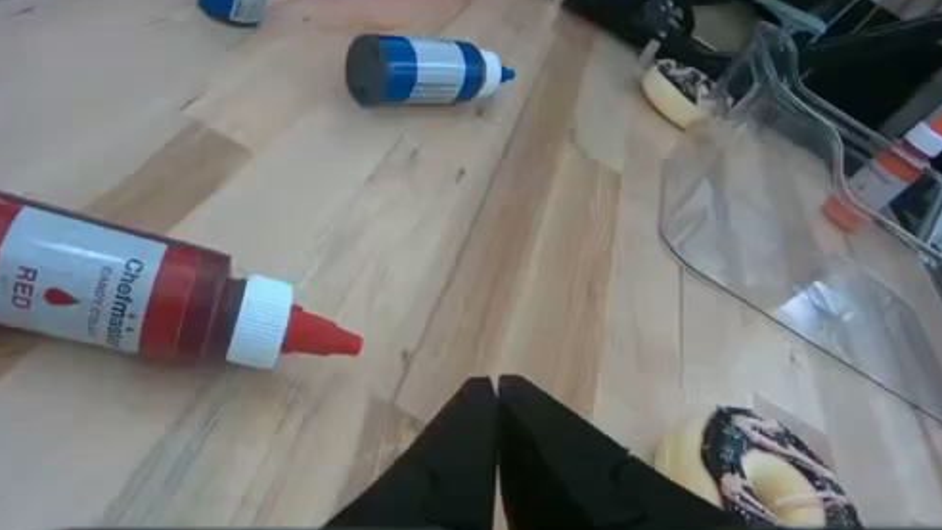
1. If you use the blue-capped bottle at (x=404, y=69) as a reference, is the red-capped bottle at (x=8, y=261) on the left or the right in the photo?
left
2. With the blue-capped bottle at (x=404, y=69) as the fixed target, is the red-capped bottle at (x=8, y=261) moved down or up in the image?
up
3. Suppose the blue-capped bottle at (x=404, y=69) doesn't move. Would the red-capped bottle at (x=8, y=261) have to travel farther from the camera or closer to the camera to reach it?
farther
